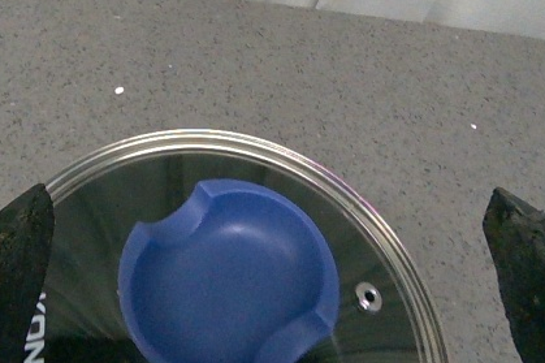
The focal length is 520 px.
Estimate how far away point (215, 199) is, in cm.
15.0
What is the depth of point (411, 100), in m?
0.39
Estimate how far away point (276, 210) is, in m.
0.15
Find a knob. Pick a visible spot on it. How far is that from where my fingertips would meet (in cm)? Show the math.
Where the fingertips would meet: at (263, 220), depth ≈ 10.2 cm
Knob: at (230, 285), depth ≈ 13.9 cm
Ahead = object depth − fingertip depth = 13.9 − 10.2 = 3.7 cm
Right of the fingertips ≈ -0.6 cm
Down from the fingertips ≈ 2.5 cm
Distance = √(ahead² + right² + down²) = √(3.7² + (-0.6)² + 2.5²) = 4.5 cm
